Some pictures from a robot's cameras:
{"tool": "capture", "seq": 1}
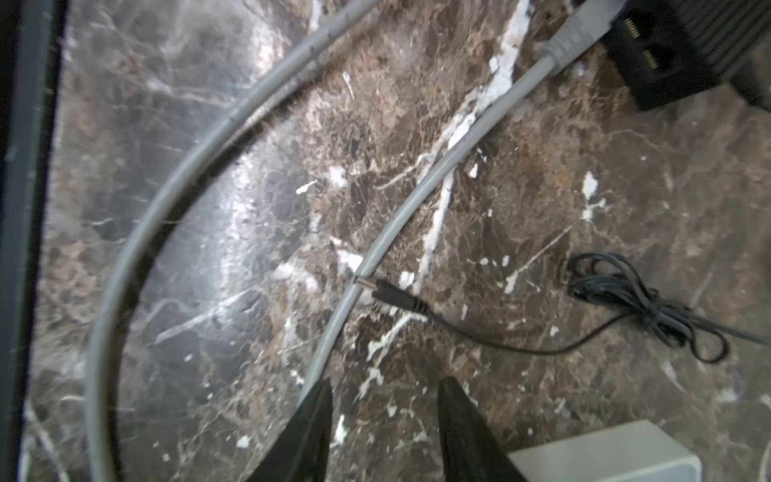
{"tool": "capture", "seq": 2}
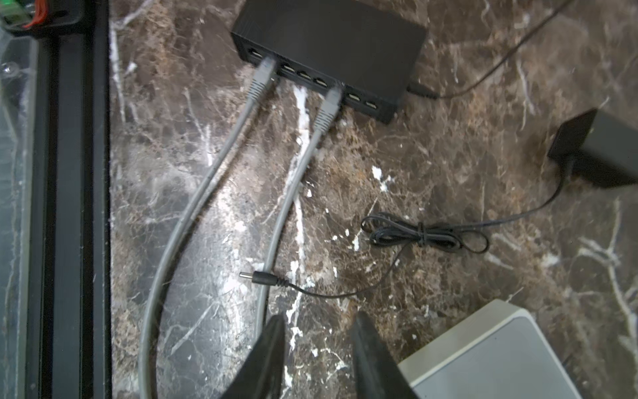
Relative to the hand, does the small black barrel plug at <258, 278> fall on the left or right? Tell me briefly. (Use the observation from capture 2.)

My answer: left.

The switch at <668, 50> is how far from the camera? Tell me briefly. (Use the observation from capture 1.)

Roughly 4.1 in from the viewpoint.

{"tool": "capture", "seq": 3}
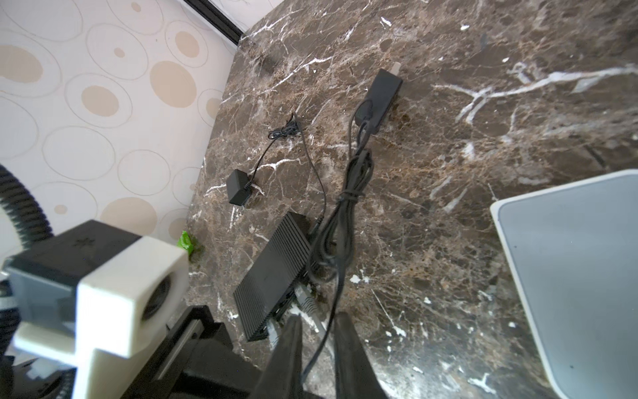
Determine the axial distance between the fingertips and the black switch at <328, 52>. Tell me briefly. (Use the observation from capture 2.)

Roughly 5.3 in.

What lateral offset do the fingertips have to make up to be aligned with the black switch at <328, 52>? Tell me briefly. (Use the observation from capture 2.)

Around 0.4 in right.

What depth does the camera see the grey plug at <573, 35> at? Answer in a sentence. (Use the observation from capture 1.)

That's 4.0 in.

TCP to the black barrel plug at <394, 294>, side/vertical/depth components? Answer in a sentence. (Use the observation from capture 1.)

That's 0.2 in right, 0.5 in up and 1.4 in forward.

